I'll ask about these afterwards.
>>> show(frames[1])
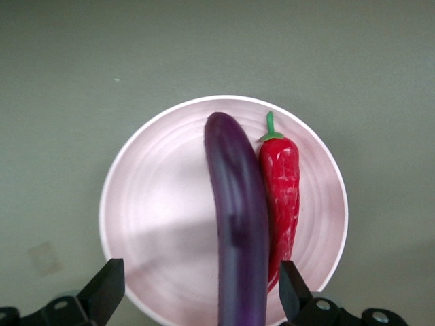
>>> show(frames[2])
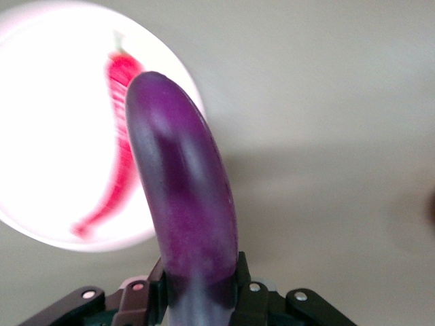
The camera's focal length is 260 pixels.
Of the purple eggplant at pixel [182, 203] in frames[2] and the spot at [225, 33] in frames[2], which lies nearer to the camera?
The purple eggplant at pixel [182, 203] in frames[2] is closest.
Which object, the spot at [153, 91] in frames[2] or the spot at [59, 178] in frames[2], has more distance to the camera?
The spot at [59, 178] in frames[2] is farther.
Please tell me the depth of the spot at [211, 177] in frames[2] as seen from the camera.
Roughly 106 millimetres from the viewpoint.
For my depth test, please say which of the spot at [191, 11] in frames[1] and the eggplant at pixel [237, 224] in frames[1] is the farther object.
I'd go with the spot at [191, 11] in frames[1].
